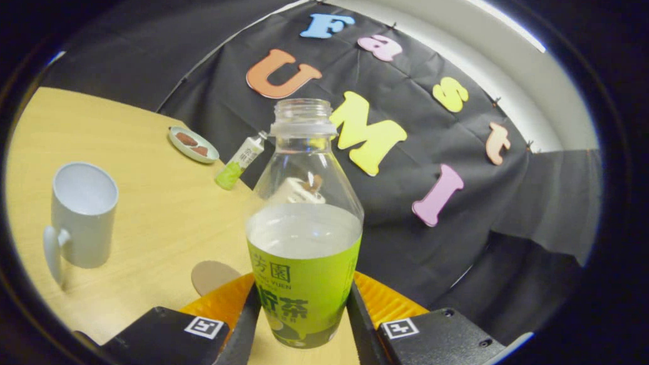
Q1. Work out how far pixel column 282, row 267 is from the camera's viewpoint. [centimetres] No need to be exact.
A1. 8

Q2. Estimate the distance that separates pixel column 414, row 80 and pixel column 362, row 115. [centimetres] No need to be exact.
A2. 38

Q3. What's the range from the camera to pixel column 362, row 115, in centimetres? No need to be exact.
A3. 79

Q4. Depth-wise, which is further back, pixel column 442, row 119 or pixel column 332, row 310?
A4. pixel column 442, row 119

Q5. If you stretched a string from pixel column 282, row 267 straight to pixel column 442, row 119, how long would it be, in centimetres? No need to be exact.
A5. 96

